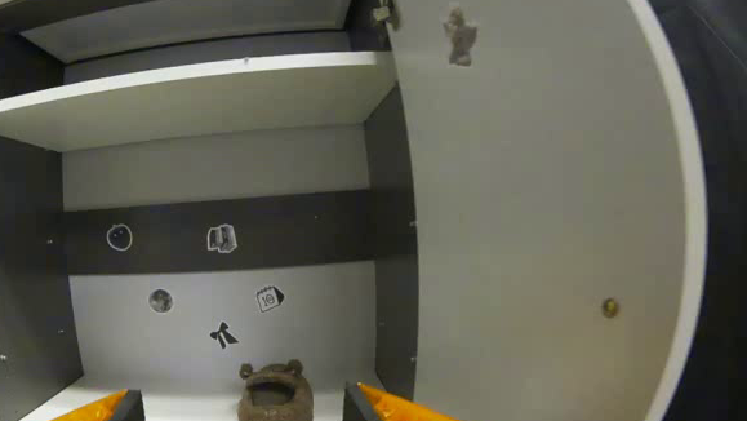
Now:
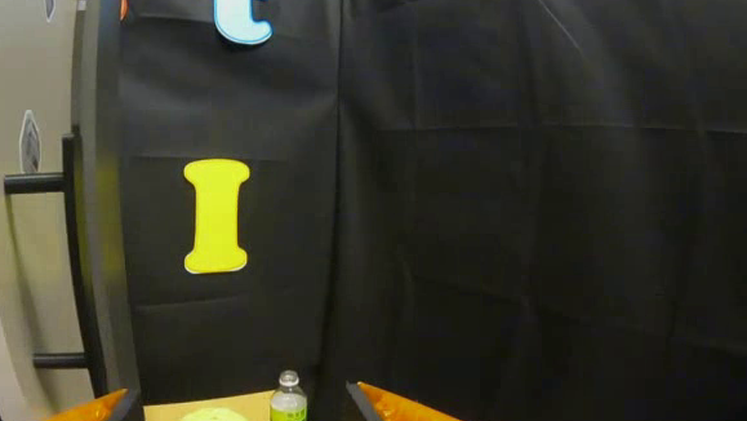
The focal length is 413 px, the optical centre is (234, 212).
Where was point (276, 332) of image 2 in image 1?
hidden
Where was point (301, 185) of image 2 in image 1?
hidden
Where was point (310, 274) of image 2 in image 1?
hidden
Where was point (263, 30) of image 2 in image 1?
hidden
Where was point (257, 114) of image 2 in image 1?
hidden
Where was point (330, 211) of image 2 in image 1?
hidden
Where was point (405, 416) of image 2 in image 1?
on the gripper
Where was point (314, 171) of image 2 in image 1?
hidden
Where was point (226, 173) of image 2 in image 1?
hidden
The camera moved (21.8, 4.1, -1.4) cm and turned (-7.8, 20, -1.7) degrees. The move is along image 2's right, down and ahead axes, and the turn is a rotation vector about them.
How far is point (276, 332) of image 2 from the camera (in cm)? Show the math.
Match in image 1: hidden, so can't triangulate
Depth ≈ 124.6 cm
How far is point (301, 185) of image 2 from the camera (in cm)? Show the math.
Match in image 1: hidden, so can't triangulate
Depth ≈ 121.7 cm
